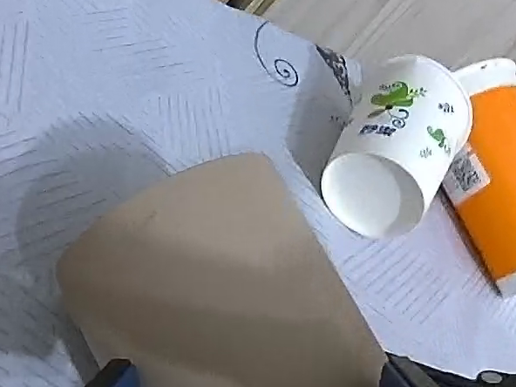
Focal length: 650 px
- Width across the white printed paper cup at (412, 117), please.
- 54mm
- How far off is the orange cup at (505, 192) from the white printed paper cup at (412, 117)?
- 100mm
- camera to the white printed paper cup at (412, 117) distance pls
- 310mm
